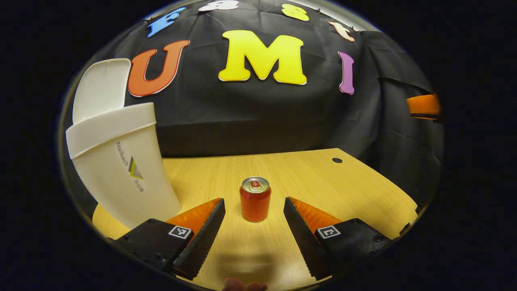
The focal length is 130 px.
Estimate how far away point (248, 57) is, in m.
0.371
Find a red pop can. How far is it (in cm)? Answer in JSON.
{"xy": [255, 188], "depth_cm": 22.1}
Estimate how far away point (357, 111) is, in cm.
57.8
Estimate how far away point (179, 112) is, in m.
0.424
